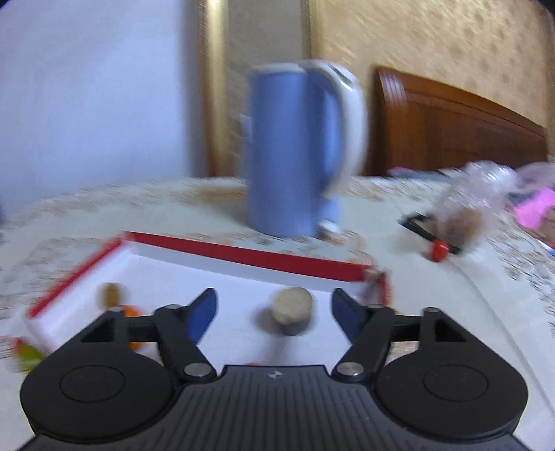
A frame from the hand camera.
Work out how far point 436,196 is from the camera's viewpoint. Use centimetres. 49.3 cm
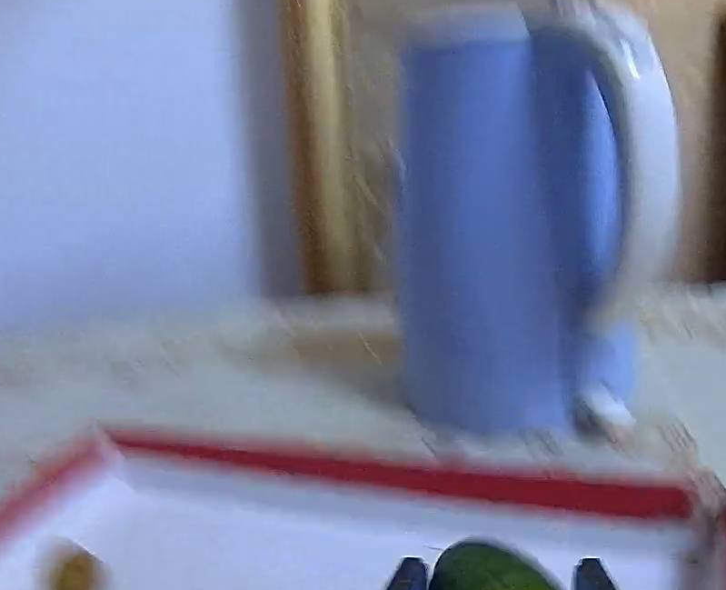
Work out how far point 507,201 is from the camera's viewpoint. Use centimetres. 34.6 cm
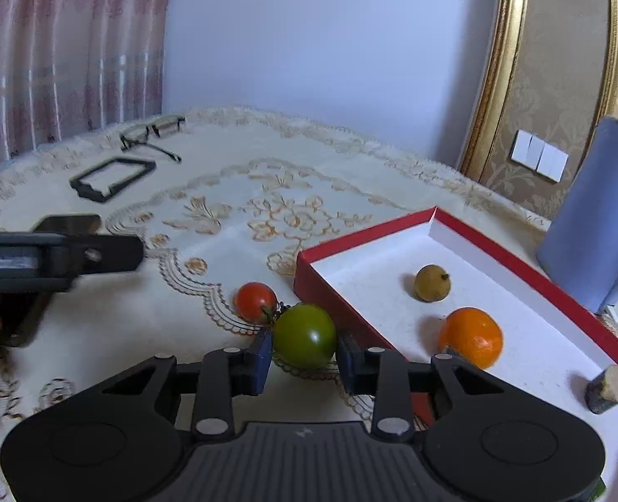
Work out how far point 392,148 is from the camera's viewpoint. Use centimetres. 62.5 cm
